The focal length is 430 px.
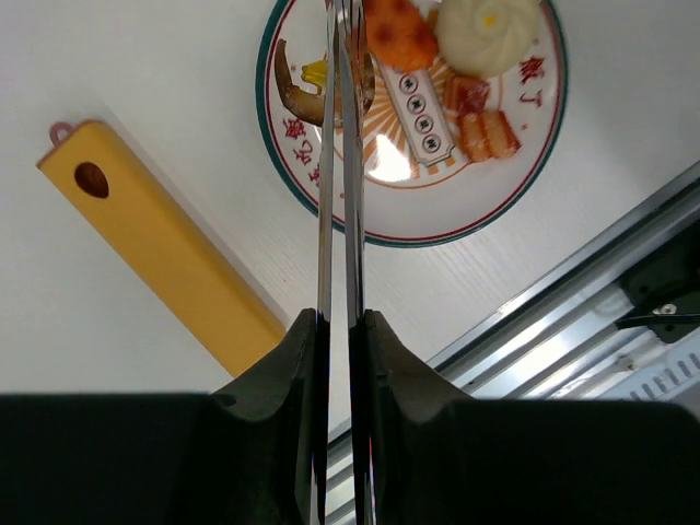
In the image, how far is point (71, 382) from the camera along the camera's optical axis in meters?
0.353

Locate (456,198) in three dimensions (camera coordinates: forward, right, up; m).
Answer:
(0.307, 0.076, 0.049)

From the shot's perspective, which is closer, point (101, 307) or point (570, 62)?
point (570, 62)

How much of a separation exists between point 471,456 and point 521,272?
31.2 centimetres

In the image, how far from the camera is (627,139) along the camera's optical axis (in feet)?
0.997

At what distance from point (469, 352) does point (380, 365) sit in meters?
0.278

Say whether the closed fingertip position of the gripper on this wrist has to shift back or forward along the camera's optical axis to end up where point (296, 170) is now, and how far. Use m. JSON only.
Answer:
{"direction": "forward", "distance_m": 0.146}

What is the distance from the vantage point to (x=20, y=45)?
11.45 inches

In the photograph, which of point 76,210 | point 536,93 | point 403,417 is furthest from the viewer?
point 76,210

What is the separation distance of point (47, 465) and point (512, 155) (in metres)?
0.311

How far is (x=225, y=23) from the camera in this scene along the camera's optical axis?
287mm

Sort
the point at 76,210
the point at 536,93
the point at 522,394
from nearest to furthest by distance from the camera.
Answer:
the point at 536,93
the point at 76,210
the point at 522,394

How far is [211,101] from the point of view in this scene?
299 mm

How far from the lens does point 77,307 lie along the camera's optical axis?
0.337 meters

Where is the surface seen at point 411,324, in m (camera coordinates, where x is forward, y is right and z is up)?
(0.339, 0.048, -0.046)

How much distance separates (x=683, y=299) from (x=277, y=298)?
310mm

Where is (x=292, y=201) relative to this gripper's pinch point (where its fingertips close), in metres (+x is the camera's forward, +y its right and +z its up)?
(0.167, -0.042, 0.067)

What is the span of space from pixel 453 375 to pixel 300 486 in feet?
0.953

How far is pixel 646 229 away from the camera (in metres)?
0.324

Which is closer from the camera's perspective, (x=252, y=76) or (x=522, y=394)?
(x=252, y=76)

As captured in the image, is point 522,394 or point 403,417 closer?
point 403,417

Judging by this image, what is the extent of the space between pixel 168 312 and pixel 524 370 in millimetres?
291

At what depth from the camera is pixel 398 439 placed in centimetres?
6.5

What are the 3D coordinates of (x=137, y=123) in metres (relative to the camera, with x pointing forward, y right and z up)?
(0.303, -0.154, 0.103)

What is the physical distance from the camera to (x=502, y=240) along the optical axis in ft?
1.058

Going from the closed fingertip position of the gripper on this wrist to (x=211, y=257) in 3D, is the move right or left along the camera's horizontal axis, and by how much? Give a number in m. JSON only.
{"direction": "left", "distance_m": 0.100}

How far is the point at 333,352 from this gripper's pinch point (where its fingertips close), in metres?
0.202
